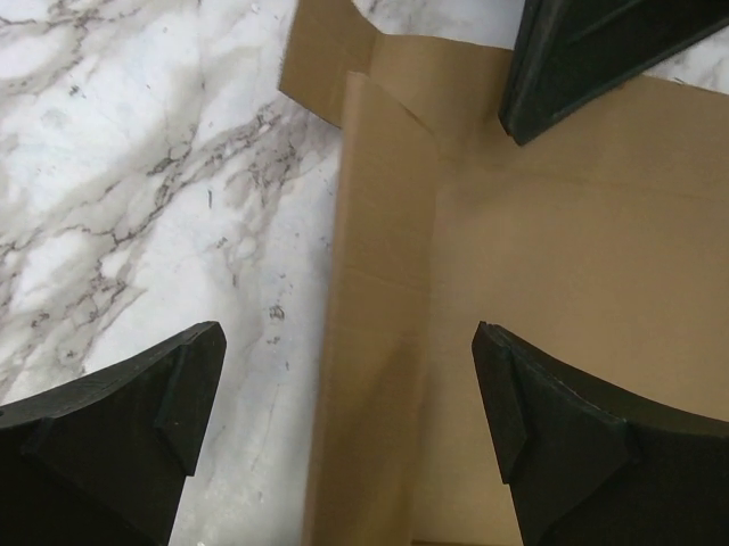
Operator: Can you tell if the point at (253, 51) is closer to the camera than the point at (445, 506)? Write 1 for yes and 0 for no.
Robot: 0
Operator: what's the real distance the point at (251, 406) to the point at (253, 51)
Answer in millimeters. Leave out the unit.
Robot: 183
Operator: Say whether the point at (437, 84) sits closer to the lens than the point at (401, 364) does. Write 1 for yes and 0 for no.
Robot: 0
